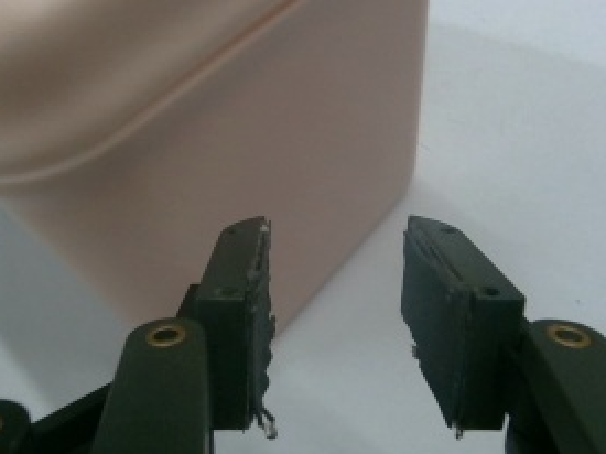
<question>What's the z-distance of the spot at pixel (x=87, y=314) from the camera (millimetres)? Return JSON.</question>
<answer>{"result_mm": 221}</answer>
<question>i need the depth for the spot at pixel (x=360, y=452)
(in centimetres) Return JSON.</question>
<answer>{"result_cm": 16.9}</answer>
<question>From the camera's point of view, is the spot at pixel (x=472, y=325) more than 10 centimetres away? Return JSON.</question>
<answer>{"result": false}</answer>
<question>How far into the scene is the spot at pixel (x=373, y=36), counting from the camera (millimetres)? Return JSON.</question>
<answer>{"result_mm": 143}</answer>
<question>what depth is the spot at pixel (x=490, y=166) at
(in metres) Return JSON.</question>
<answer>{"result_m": 0.239}</answer>
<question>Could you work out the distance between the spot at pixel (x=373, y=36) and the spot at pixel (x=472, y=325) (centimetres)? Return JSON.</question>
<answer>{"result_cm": 10.0}</answer>
